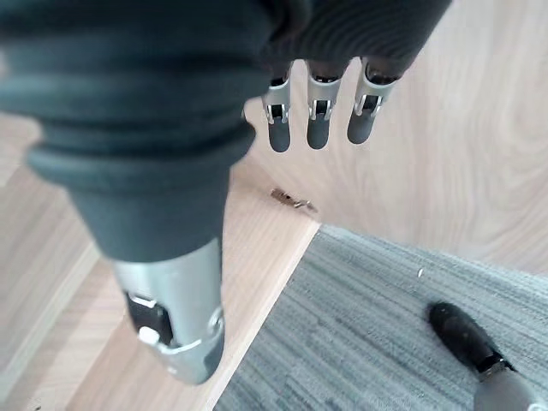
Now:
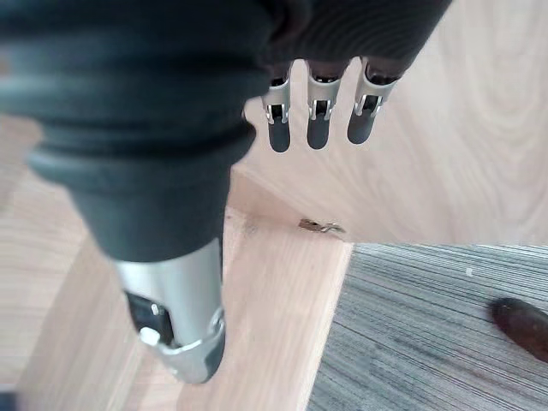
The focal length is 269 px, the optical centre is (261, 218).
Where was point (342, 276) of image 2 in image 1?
[302, 251]
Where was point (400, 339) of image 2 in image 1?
[341, 320]
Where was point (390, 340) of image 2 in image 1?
[331, 319]
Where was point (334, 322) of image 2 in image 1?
[283, 293]
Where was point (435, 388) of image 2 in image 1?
[361, 368]
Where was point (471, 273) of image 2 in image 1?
[422, 274]
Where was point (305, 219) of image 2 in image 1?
[279, 190]
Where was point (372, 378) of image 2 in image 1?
[307, 349]
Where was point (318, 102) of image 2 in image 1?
on the gripper
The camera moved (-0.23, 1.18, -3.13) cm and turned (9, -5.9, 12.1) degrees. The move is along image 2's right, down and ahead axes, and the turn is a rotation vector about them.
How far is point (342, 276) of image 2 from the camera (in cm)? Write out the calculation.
Match in image 1: (302, 251)
Lens distortion: small
Corrected for the turn = (302, 251) rotated by (-9, 5.9, -12.1) degrees = (343, 283)
Shift in y = 283 − 276 = 7 px, too small to triangulate
Estimated depth ≈ 67.0 cm
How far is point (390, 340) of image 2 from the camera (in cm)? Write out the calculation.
Match in image 1: (331, 319)
Lens distortion: small
Corrected for the turn = (331, 319) rotated by (-9, 5.9, -12.1) degrees = (395, 353)
Shift in y = 353 − 340 = 13 px
Pixels from centre = 353 − 218 = 135 px
Depth = (focal length × move down − pixels from centre × move ahead) / shift = (269 × 1.18 − 135 × (-3.13)) / 13 = (317.42 − (-422.55)) / 13 = 739.97 / 13 = 56.9 cm
